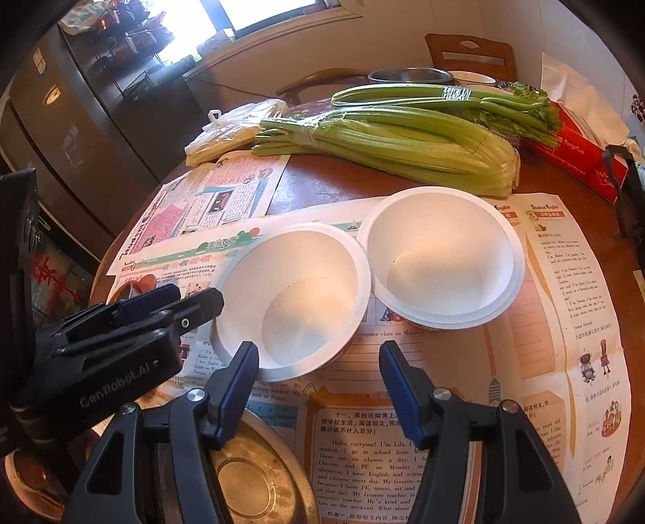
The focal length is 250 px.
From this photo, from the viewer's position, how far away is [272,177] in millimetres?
328

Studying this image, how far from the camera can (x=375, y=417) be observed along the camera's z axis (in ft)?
0.45

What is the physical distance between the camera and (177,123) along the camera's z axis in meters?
0.83

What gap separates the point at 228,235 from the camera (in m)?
0.28

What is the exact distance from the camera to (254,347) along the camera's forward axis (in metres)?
0.11

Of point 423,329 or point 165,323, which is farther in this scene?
point 423,329

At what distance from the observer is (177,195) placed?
1.331ft

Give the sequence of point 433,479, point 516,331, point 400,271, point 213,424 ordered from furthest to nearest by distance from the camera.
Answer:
point 400,271 → point 516,331 → point 213,424 → point 433,479

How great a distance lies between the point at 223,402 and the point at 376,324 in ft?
0.41

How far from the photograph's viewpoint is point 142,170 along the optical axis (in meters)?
0.69

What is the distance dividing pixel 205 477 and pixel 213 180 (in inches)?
17.04

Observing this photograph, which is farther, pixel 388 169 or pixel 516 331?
pixel 388 169

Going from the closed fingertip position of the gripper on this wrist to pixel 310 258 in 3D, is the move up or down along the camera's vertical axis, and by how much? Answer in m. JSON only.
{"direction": "up", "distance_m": 0.054}

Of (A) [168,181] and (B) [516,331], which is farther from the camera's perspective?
(A) [168,181]

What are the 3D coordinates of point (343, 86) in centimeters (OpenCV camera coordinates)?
(11.4, -94.6, 91.9)

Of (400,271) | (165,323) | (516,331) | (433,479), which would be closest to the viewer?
(433,479)

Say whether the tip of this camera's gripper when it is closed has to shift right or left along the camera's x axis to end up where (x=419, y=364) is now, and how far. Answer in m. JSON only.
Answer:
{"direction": "right", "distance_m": 0.064}

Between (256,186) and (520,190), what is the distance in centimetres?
34.5

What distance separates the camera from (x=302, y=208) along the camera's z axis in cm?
26.6

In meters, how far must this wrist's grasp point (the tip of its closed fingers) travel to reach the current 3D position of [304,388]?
0.05

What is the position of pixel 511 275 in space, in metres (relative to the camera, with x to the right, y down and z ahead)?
(0.110, -0.004, 0.111)

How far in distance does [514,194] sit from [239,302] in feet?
0.96

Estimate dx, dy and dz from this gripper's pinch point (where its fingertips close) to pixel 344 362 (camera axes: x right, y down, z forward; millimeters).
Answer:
(15, 19, 34)

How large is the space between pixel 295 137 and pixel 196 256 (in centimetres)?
21.6

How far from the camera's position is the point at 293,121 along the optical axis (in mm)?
307

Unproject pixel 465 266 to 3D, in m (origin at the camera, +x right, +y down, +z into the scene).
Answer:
(0.116, -0.012, 0.174)

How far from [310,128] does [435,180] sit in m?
0.17
